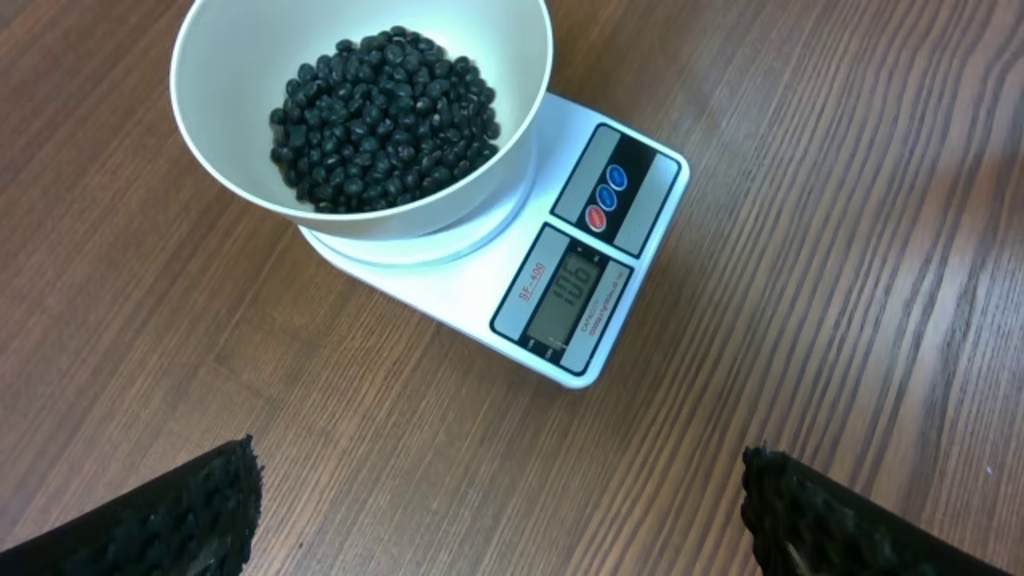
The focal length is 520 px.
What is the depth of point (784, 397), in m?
0.28
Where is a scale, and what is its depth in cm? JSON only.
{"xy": [524, 274], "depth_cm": 27.9}
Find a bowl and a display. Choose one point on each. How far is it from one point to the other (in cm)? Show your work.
Bowl: pixel (247, 39), depth ≈ 25.8 cm
Display: pixel (578, 274), depth ≈ 28.3 cm
Difference in the image plane ≈ 20.5 cm
Depth difference = 28.3 − 25.8 = 2.5 cm
Distance = √(difference in the image plane² + depth difference²) = √(20.5² + 2.5²) = 20.7 cm
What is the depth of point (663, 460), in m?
0.27
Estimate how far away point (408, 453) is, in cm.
27.4
